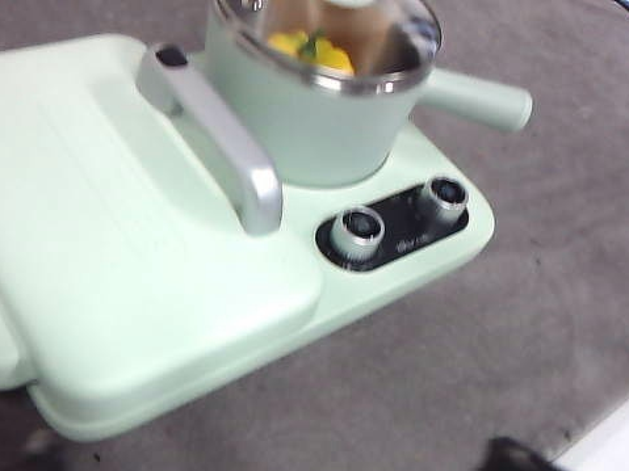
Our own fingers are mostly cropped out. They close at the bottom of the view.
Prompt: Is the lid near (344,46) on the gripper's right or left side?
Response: right

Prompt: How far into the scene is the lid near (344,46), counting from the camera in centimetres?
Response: 42.6 cm

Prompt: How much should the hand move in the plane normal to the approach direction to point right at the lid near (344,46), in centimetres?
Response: right: 4.7 cm, then up: 10.1 cm

